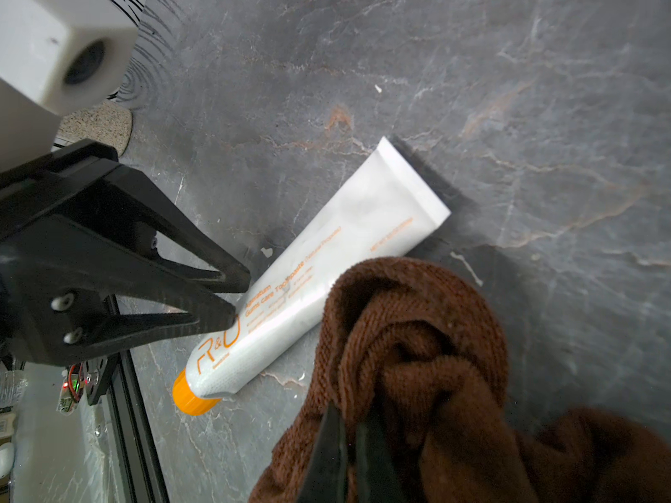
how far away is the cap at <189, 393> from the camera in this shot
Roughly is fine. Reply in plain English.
The depth is 15 centimetres.
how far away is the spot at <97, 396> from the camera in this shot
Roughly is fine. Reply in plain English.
The depth is 31 centimetres.
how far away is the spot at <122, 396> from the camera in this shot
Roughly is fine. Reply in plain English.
The depth is 29 centimetres.
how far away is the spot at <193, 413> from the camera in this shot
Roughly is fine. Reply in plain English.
The depth is 16 centimetres.
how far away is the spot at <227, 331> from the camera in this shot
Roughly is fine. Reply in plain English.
The depth is 15 centimetres.
